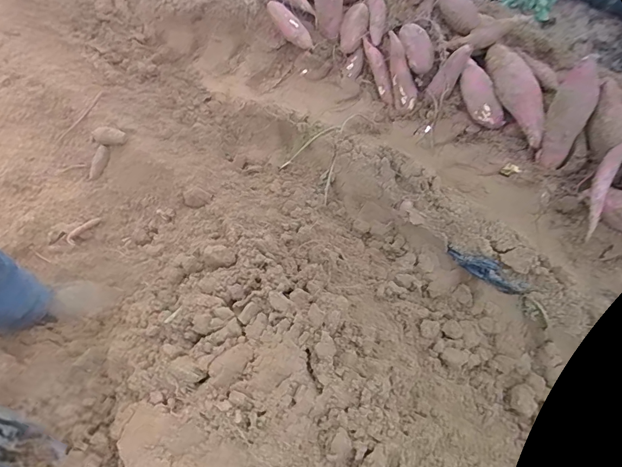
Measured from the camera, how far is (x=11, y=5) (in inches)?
55.52

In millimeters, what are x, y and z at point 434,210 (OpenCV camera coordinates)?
(274, -52, 930)

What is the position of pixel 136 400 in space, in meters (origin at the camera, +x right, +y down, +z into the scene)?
(-0.257, 0.245, 0.619)

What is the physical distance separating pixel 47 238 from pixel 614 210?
126.8 cm

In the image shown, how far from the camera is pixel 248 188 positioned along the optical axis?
102.3cm

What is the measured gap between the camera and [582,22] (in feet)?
3.465

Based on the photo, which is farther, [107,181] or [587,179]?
[107,181]

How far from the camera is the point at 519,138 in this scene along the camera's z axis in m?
0.977

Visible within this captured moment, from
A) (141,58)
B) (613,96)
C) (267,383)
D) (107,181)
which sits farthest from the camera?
(141,58)

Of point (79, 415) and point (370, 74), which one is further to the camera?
point (370, 74)

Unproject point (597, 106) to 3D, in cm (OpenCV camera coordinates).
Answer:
(58.4, -26.0, 85.6)

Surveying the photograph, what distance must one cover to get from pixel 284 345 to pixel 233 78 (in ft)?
3.093

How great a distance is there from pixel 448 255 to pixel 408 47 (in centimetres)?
55.3

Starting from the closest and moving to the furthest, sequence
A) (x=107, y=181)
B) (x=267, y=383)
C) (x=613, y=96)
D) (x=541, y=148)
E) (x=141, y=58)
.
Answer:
(x=267, y=383) < (x=613, y=96) < (x=541, y=148) < (x=107, y=181) < (x=141, y=58)

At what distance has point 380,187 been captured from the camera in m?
0.979

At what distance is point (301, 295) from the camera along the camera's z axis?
69.3cm

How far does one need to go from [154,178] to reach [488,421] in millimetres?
903

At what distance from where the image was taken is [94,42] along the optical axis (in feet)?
4.535

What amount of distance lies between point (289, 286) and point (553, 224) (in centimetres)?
65.5

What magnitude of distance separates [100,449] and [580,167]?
1.054 metres

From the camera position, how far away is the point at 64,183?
1119mm

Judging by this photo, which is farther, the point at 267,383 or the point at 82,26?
the point at 82,26

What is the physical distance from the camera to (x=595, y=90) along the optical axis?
0.855m
